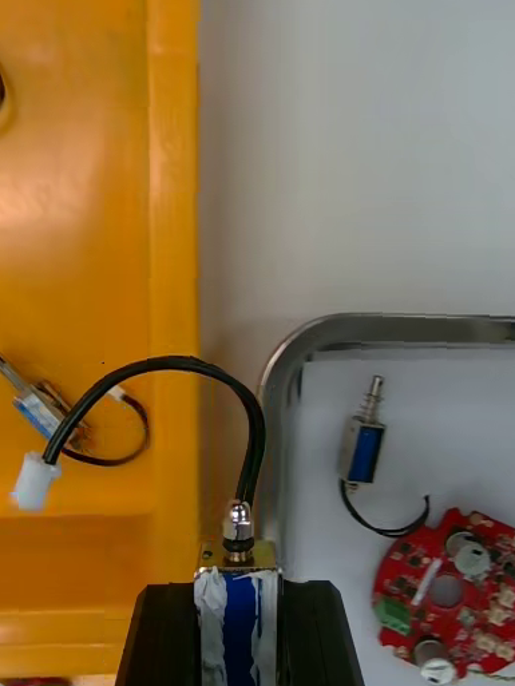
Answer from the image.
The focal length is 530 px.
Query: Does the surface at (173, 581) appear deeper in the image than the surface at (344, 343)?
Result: No.
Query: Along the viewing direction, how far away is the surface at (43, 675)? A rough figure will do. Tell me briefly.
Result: Around 8 inches.
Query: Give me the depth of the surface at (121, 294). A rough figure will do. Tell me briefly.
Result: Roughly 10 inches from the viewpoint.
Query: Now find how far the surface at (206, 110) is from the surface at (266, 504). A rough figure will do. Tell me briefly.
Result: roughly 7 inches
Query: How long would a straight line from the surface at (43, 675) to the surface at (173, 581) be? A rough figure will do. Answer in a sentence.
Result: My estimate is 3 inches.
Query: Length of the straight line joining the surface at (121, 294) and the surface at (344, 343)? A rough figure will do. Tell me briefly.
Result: ~4 inches
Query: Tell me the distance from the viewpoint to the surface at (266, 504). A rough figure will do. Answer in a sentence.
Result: That's 9 inches.
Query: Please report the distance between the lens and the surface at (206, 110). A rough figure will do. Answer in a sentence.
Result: Its depth is about 9 inches.
